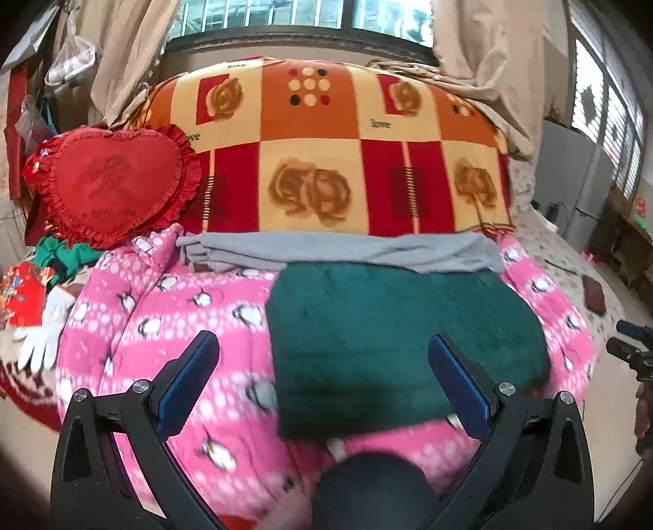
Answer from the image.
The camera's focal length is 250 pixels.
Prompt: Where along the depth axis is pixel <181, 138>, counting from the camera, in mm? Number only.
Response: 539

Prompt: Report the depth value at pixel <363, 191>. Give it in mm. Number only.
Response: 620

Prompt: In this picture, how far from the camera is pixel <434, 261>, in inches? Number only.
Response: 23

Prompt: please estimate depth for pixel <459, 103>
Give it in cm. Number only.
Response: 62

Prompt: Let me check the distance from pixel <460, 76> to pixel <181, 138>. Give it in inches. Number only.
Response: 40

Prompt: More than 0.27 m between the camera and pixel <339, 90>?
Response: Yes

